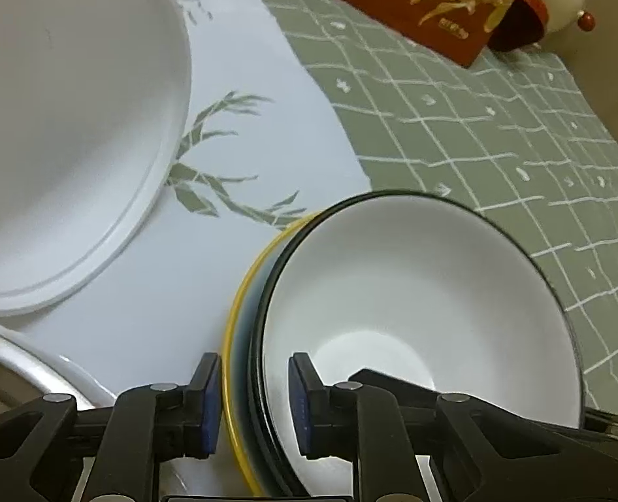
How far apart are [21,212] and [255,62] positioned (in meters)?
0.211

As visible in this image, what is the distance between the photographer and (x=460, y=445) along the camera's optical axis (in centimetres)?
7.9

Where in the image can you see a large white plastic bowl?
(32, 123)

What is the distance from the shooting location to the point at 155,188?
0.737ft

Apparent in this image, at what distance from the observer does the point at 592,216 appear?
0.428 meters

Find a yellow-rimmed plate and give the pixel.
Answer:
[239,345]

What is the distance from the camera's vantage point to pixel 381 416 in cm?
9.0

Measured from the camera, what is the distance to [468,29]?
1.572ft

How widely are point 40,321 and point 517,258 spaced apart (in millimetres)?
213

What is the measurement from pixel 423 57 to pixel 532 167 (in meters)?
0.157

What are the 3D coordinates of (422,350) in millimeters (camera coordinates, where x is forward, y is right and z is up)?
(223, 54, -46)

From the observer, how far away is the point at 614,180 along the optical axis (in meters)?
0.515

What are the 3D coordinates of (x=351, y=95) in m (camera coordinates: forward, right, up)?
(0.363, 0.034, 0.120)

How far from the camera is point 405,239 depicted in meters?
0.215

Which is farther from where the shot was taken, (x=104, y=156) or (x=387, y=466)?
(x=104, y=156)

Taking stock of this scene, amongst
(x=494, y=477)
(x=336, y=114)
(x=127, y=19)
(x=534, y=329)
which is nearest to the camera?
(x=494, y=477)

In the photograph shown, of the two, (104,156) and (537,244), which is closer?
(104,156)

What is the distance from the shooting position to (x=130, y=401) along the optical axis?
0.293 feet

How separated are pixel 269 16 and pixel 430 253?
0.927ft
